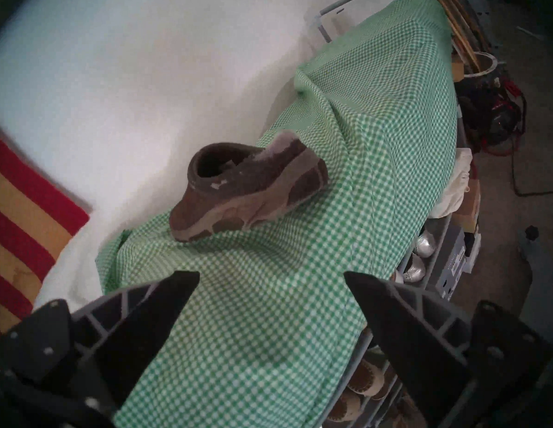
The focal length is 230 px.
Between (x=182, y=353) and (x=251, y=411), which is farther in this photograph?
(x=182, y=353)

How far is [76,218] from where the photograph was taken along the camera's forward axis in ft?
1.048

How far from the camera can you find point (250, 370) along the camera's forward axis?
5.60 inches

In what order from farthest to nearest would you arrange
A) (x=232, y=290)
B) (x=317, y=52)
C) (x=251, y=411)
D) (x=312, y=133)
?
(x=317, y=52) → (x=312, y=133) → (x=232, y=290) → (x=251, y=411)

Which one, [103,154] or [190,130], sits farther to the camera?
[190,130]

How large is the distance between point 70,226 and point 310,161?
0.396 meters

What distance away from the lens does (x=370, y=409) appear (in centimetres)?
48.9

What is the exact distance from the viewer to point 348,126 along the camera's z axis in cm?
23.3

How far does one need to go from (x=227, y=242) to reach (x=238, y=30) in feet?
1.598

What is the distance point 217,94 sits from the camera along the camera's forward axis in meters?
0.447

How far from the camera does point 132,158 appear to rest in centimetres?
37.3

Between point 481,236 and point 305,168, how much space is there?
3.819 ft

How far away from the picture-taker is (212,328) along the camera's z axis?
16.8 cm

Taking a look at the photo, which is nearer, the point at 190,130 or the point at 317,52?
the point at 190,130

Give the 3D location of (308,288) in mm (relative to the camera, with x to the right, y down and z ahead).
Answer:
(24, 55, 163)

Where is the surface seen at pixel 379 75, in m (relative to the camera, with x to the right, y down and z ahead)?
(0.142, -0.190, 0.287)

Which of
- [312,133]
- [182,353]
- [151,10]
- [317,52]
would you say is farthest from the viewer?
[317,52]

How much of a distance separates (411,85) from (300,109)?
9.14 inches

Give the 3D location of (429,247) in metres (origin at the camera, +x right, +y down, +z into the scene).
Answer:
(0.359, 0.079, 0.497)

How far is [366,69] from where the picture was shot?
0.338 metres

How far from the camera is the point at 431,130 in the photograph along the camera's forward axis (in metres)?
0.261

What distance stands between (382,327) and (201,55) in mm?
529

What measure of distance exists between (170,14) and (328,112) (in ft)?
1.279
